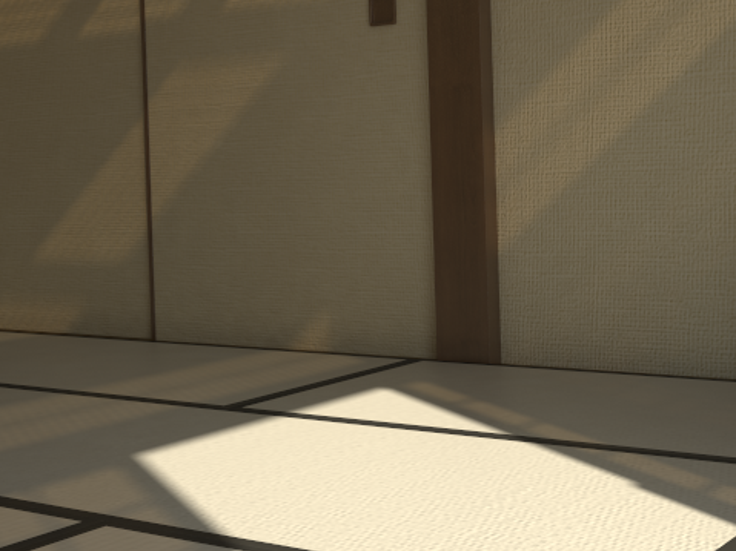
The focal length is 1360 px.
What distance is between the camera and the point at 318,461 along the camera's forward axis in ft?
9.63

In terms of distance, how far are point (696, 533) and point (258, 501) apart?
2.61ft

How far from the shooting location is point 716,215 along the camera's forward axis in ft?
12.9

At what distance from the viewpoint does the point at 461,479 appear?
2.74 metres

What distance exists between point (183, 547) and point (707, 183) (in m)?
2.21

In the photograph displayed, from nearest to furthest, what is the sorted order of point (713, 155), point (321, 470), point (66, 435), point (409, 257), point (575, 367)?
point (321, 470)
point (66, 435)
point (713, 155)
point (575, 367)
point (409, 257)

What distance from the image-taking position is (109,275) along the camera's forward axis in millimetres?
5295

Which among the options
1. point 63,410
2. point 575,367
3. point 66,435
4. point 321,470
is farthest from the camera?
point 575,367

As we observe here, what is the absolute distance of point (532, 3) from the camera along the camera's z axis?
4.19m

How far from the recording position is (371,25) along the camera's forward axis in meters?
4.50

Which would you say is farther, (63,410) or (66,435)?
(63,410)

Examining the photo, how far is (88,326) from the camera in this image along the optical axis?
5.38m

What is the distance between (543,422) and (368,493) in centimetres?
79

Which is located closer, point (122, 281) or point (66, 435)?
point (66, 435)

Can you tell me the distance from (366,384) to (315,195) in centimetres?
97

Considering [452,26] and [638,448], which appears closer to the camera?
[638,448]

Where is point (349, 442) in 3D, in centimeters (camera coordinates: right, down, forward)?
(-4, 38, 312)

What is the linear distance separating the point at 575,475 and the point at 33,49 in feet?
11.4

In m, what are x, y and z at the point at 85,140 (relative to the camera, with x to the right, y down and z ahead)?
(-1.12, -0.53, 5.31)

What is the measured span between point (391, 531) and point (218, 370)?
6.47 ft

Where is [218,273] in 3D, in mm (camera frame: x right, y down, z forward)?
(-545, -6, 4962)

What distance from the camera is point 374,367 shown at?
4.26 metres

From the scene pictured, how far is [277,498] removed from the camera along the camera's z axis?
8.58 ft
